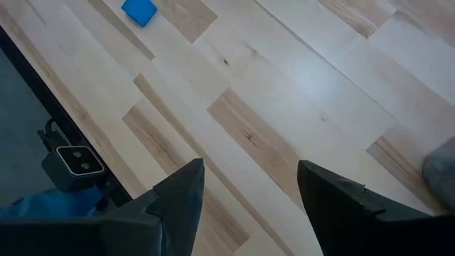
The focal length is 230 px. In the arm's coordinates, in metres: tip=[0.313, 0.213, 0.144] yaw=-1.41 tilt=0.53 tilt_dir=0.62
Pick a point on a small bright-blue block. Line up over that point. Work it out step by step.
Small bright-blue block: pixel (143, 11)
Where the gripper would land: (274, 160)
Gap right in the picture ≈ -0.157 m
Gap up in the picture ≈ 0.186 m
Picture right, in the arm's axes = (cos(yaw), sin(yaw)) = (cos(-1.41), sin(-1.41)) = (0.160, -0.987)
Picture up, in the arm's axes = (-sin(yaw), cos(yaw)) = (0.987, 0.160)
Move = gap right × picture right + gap up × picture up = -0.157 × (0.160, -0.987) + 0.186 × (0.987, 0.160) = (0.158, 0.185) m
Target = tip + move = (0.313, 0.213) + (0.158, 0.185) = (0.471, 0.398) m
Length of the move = √(0.158² + 0.185²) = 0.243 m
Lined up before the move (within 0.02 m)? 0.243 ≥ 0.02, so no
